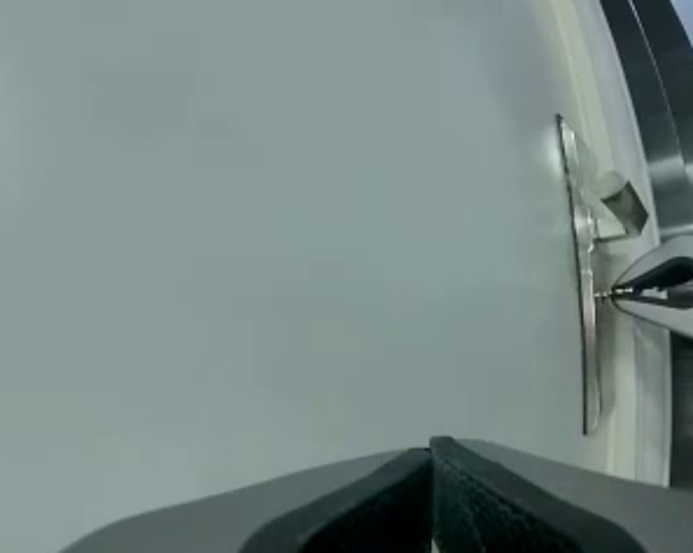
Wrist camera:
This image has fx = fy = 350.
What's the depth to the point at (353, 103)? Approx. 0.153 m.
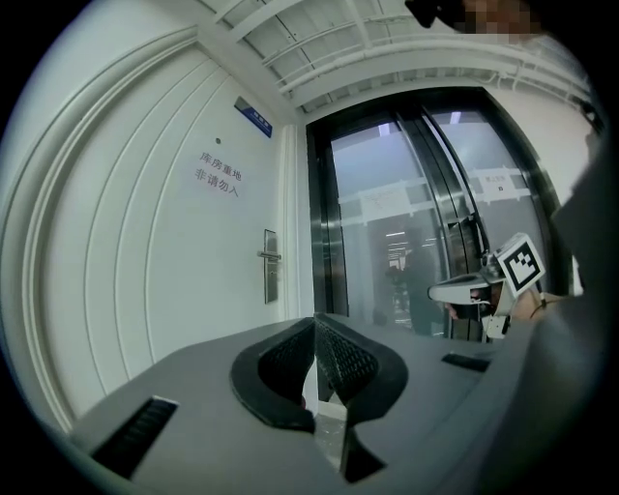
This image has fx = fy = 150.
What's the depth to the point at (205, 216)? Approx. 0.419 m.
